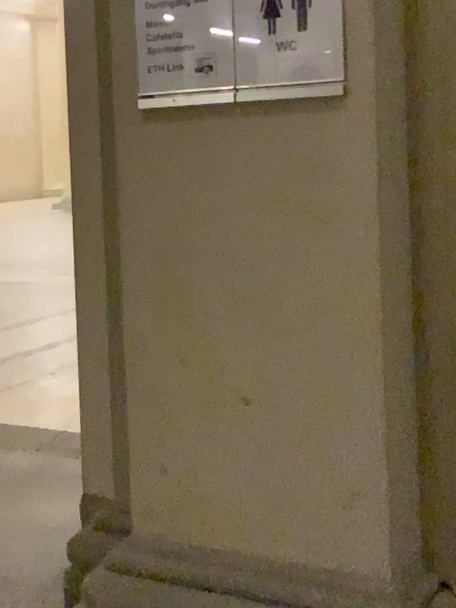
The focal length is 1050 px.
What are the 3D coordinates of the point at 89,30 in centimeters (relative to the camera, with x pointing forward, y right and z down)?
(241, -32, -64)

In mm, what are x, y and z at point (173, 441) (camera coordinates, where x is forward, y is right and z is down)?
(2134, -110, 272)

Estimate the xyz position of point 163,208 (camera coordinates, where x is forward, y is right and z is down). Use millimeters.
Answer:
(2065, -127, -186)

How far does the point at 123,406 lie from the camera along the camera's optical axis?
2.20 meters

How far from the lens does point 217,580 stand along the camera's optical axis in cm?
209

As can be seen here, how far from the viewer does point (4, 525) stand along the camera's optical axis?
10.0ft

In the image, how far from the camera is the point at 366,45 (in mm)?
1850

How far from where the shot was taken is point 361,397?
1.95 m

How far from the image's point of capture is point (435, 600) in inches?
80.0

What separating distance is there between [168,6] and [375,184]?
53 centimetres

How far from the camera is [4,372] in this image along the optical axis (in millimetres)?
4818

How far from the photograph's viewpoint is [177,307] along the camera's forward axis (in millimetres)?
2086

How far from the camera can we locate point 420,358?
2.06 m
